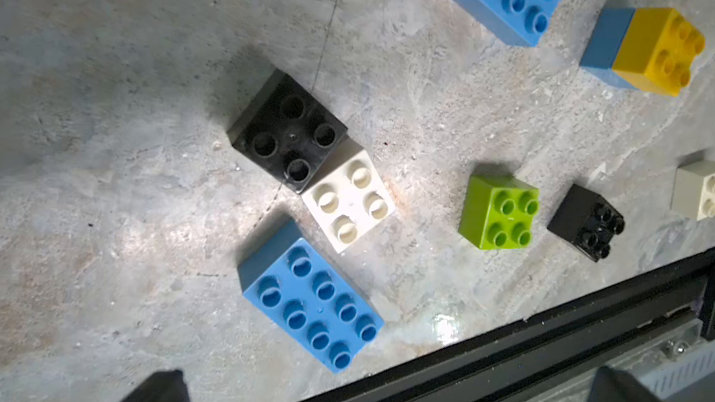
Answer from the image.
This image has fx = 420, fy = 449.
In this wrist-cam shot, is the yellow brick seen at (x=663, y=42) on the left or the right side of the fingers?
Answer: right
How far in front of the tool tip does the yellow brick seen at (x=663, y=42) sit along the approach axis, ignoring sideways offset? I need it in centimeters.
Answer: 13.8
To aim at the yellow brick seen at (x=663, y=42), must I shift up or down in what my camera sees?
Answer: up
